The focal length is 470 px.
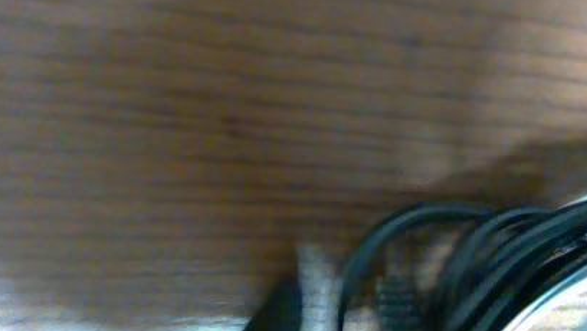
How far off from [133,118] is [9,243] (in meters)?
0.031

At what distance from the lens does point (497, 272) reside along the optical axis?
9.7 centimetres

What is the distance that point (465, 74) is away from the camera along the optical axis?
0.302 ft

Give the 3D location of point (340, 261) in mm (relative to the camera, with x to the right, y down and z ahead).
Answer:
(10, 20, 99)

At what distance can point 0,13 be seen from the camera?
0.252ft

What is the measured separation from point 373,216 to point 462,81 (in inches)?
1.32

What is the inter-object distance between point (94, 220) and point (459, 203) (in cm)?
7.3

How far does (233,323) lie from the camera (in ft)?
0.326

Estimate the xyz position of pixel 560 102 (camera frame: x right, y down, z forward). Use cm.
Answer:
(5.9, -1.4, 9.8)

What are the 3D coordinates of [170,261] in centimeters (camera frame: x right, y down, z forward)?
(-2.3, 1.8, 9.3)

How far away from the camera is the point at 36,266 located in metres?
0.090

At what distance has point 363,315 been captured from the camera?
0.342ft

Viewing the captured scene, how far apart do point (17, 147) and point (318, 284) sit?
6.1cm

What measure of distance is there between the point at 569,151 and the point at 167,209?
8.8cm

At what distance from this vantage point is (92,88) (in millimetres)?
82

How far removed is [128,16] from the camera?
80mm

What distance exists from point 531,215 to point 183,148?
0.076m

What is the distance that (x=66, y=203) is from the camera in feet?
0.286
